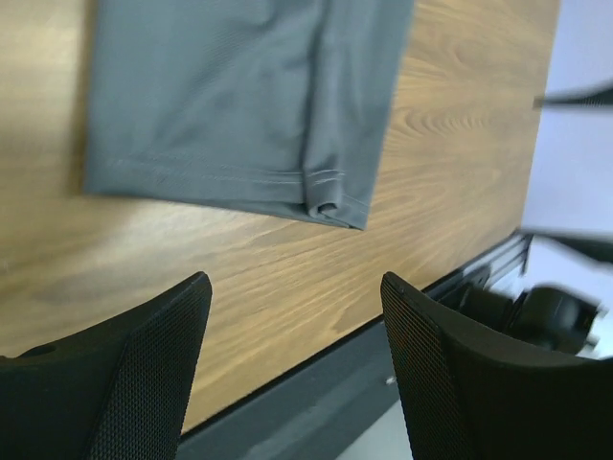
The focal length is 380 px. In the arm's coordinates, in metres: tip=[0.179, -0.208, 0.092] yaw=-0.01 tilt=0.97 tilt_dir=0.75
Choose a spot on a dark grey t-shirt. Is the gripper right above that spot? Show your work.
Dark grey t-shirt: pixel (235, 104)
Spot straight below the gripper: (188, 242)
Offset right in the image ~ 0.028 m
Offset up in the image ~ 0.071 m
Image right, in the arm's axes = (cos(yaw), sin(yaw)) = (cos(-0.01), sin(-0.01)) = (1.000, -0.010)
Image up, in the arm's axes = (-sin(yaw), cos(yaw)) = (0.010, 1.000)
Move = offset right * image right + offset up * image up = 0.028 * (1.000, -0.010) + 0.071 * (0.010, 1.000) = (0.029, 0.071) m
New position = tip + move = (0.179, -0.208) + (0.029, 0.071) = (0.208, -0.137) m
Distance to move = sqrt(0.029**2 + 0.071**2) = 0.077 m
Lined up (within 0.02 m)? 0.077 >= 0.02, so no
